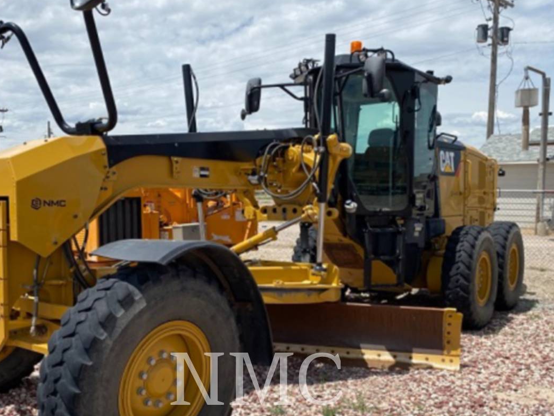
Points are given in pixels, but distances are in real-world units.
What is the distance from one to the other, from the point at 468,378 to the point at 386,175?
7.55ft

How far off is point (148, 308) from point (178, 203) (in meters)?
6.79

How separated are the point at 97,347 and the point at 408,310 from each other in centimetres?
333

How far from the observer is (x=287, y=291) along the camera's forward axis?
18.0ft

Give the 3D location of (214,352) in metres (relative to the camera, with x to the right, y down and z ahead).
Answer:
(-0.35, 0.81, 3.65)

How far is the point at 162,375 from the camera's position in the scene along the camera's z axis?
3.40 metres

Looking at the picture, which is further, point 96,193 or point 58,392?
point 96,193

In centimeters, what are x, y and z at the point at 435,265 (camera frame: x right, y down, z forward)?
(177, 65, 741)

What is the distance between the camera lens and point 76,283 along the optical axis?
14.0 feet

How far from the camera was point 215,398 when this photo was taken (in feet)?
11.9

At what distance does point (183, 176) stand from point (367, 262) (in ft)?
8.92

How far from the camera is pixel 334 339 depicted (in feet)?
19.2

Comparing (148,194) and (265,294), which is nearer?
(265,294)

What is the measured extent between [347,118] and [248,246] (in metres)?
1.85

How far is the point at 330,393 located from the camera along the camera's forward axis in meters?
4.93

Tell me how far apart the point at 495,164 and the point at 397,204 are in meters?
3.68

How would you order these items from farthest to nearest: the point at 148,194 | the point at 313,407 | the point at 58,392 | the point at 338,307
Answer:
the point at 148,194 > the point at 338,307 > the point at 313,407 > the point at 58,392

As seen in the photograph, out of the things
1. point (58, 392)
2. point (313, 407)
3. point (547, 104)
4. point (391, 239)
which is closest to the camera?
point (58, 392)

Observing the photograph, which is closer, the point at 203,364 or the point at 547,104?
the point at 203,364

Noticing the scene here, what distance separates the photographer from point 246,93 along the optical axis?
21.3 feet

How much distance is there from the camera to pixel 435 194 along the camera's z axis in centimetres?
757

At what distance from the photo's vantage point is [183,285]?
3441mm

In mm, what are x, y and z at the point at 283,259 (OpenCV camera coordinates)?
(137, 1037, 13249)
